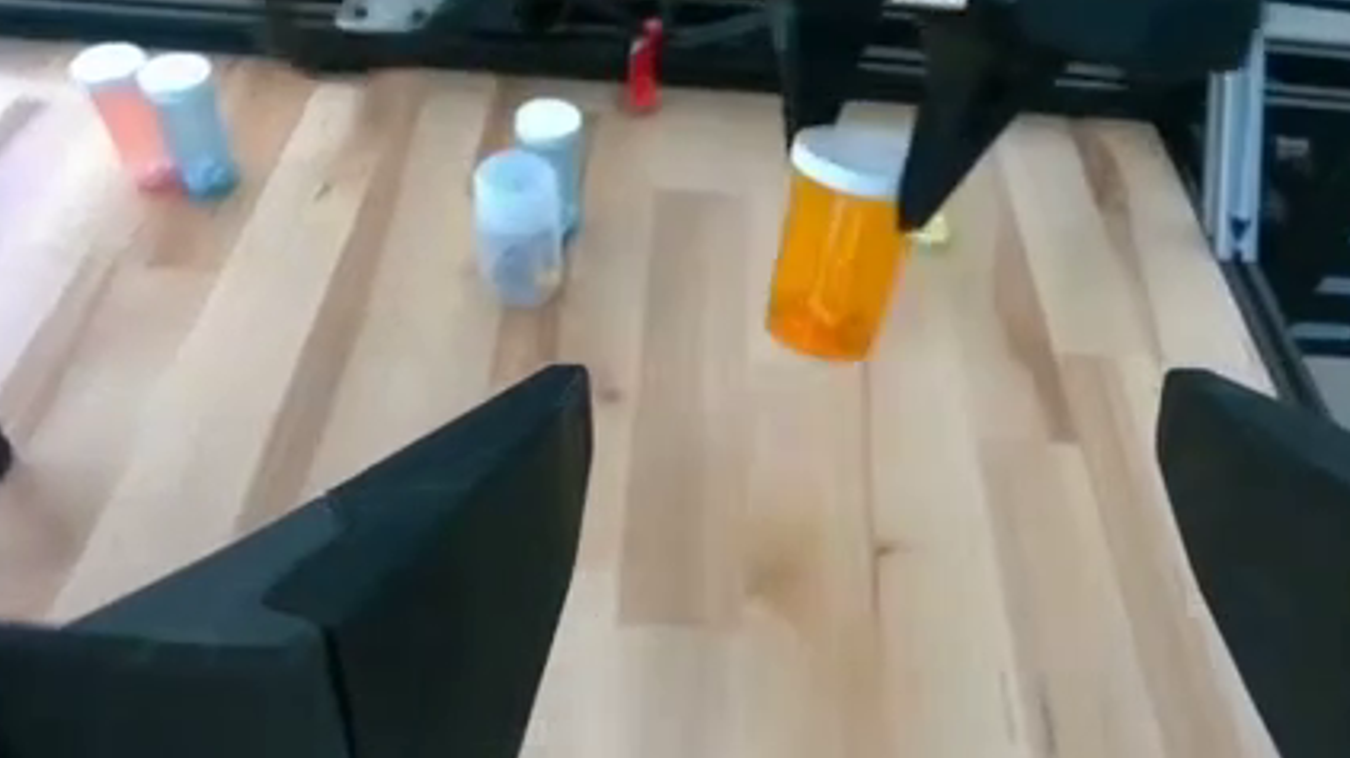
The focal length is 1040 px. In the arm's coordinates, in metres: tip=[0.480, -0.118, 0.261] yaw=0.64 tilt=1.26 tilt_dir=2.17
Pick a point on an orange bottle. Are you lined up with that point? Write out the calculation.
Orange bottle: at (836, 254)
Spot straight below the gripper: below the image
Gap right in the image: about 0.021 m
Gap up in the image: about 0.167 m
Image right, in the arm's axes = (cos(yaw), sin(yaw)) = (cos(0.64), sin(0.64)) = (0.802, 0.597)
Image up, in the arm's axes = (-sin(yaw), cos(yaw)) = (-0.597, 0.802)
Move = gap right * image right + gap up * image up = 0.021 * (0.802, 0.597) + 0.167 * (-0.597, 0.802) = (-0.083, 0.146) m
Goal = tip + move = (0.480, -0.118) + (-0.083, 0.146) = (0.397, 0.028) m
Distance to move = sqrt((-0.083)^2 + 0.146^2) = 0.168 m
Lined up (within 0.02 m)? 0.168 >= 0.02, so no
